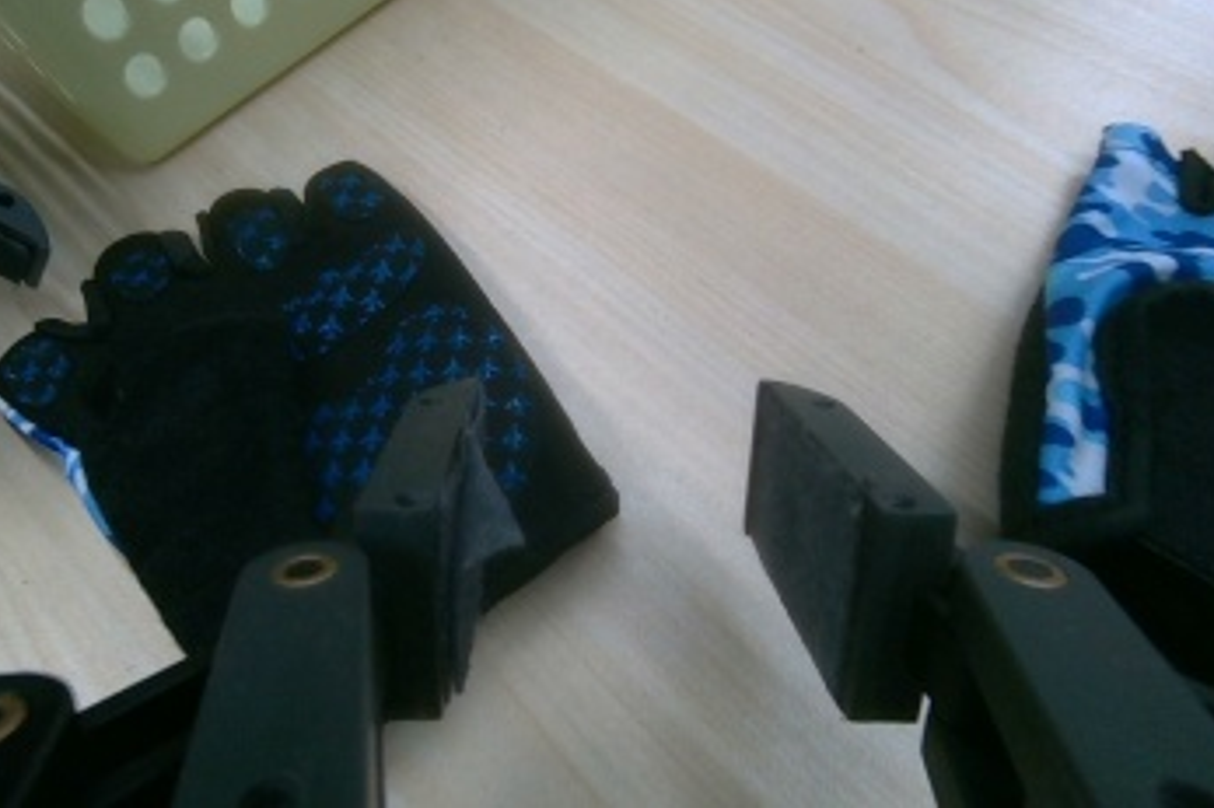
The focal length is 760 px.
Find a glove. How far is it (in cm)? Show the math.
Pixel: (211, 400)
Endpoints: (129, 559), (479, 291)
Span in pixels = √((479 - 129)² + (559 - 291)²) = 441 px
True span ≈ 7.9 cm
Distance = focal length · true span / span in pixels = 760 · 7.9 / 441 = 13.6 cm
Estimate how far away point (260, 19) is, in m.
0.185
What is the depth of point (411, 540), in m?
0.069
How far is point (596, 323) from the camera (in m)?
0.159
